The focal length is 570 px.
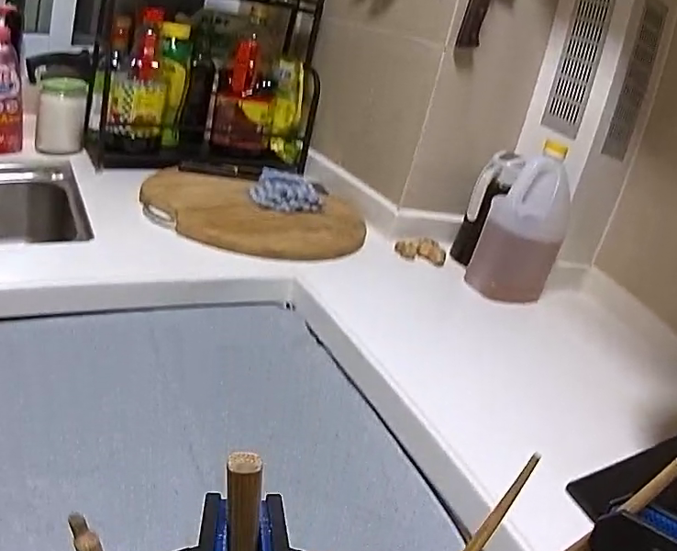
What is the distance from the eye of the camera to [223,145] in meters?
1.03

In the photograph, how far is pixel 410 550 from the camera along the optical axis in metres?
0.42

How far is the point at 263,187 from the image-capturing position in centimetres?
89.4

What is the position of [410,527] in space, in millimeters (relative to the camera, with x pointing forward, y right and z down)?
(442, 67, 209)

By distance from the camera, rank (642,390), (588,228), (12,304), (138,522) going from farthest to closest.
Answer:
(588,228), (642,390), (12,304), (138,522)

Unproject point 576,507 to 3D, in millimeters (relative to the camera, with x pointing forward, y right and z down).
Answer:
(453, 226, 199)

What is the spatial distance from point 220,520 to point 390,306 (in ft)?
2.00

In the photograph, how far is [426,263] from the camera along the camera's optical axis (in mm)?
877

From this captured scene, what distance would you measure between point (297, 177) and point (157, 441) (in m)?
0.56

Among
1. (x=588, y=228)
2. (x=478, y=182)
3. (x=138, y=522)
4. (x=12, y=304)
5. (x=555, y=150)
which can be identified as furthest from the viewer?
(x=588, y=228)

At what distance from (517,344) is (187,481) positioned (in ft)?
1.54

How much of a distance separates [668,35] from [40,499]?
1098 mm

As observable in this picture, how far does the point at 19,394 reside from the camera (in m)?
0.45

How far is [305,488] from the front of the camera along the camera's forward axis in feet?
1.49

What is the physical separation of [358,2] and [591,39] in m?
0.41

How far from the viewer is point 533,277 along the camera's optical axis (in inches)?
32.70

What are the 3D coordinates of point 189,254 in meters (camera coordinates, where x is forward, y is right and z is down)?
(0.686, -0.184, -0.028)

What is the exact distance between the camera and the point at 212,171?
37.00 inches

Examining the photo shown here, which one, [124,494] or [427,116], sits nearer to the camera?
[124,494]

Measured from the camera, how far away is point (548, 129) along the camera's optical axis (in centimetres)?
89.6

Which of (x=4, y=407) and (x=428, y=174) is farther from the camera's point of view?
(x=428, y=174)

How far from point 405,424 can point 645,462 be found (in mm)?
292

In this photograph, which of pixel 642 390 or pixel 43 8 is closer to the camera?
pixel 642 390
